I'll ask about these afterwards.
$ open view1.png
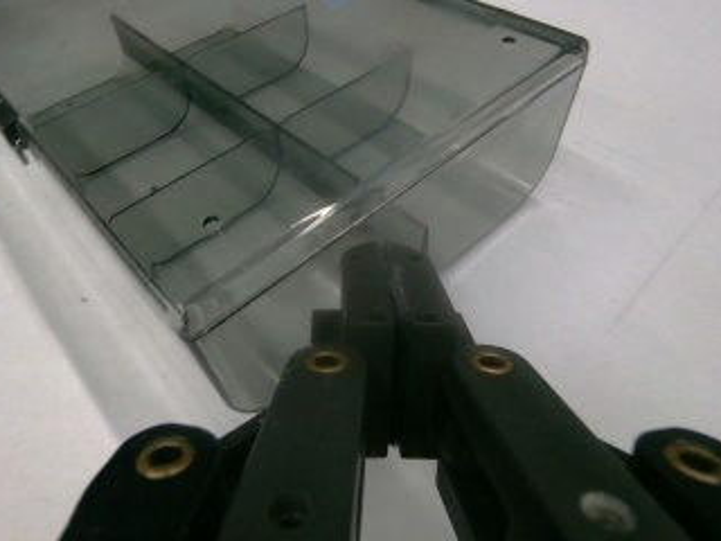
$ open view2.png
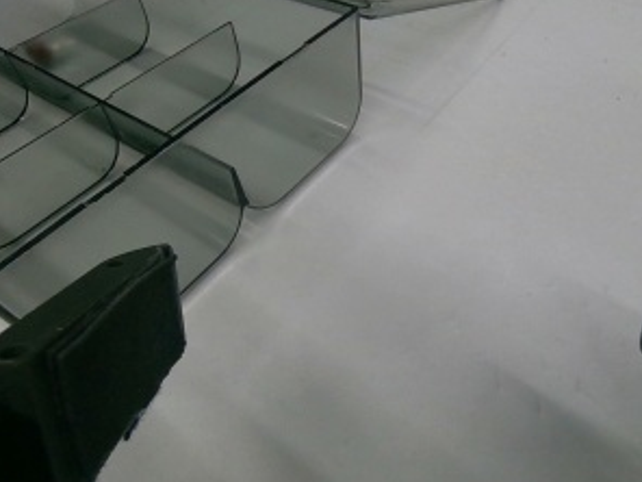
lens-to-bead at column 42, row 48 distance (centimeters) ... 19.7
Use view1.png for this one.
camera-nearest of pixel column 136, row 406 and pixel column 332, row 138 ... pixel column 136, row 406
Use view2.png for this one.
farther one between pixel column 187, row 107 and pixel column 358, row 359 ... pixel column 187, row 107
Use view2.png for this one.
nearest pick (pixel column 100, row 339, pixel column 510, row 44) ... pixel column 100, row 339
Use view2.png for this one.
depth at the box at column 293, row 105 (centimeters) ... 13.7
